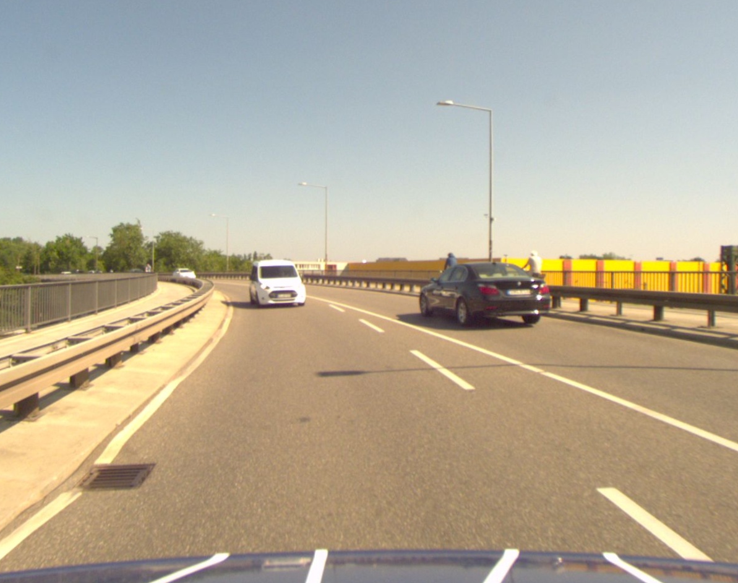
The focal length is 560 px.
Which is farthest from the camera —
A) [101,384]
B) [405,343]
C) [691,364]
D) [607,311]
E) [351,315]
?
[351,315]

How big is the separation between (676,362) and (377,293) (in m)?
20.8

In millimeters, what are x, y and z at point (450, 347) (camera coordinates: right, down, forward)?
(1497, 1054, 11058)

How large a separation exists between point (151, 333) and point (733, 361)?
8917 millimetres

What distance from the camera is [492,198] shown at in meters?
26.4

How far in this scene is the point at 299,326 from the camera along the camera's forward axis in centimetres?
1518

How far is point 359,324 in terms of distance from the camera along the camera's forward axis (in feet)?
49.9

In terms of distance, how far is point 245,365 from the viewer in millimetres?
9552

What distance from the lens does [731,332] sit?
11.5m

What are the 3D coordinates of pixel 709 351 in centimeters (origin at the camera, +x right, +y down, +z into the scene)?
(557, 96, 990)

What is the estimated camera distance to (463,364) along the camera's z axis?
9142 mm

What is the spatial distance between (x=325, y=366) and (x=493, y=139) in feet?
65.7

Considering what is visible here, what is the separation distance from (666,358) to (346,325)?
7.78m

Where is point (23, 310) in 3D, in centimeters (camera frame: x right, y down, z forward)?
(-686, 38, 1061)

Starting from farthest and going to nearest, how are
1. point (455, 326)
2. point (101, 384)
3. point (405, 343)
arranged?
point (455, 326) > point (405, 343) > point (101, 384)

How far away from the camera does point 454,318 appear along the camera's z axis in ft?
44.9

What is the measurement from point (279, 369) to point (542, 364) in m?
4.15

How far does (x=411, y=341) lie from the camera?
11946 mm

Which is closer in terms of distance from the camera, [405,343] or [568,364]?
[568,364]

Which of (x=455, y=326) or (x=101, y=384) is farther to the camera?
(x=455, y=326)

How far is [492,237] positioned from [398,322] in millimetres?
12106

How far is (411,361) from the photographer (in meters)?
9.54

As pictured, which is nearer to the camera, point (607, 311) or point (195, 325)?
point (195, 325)
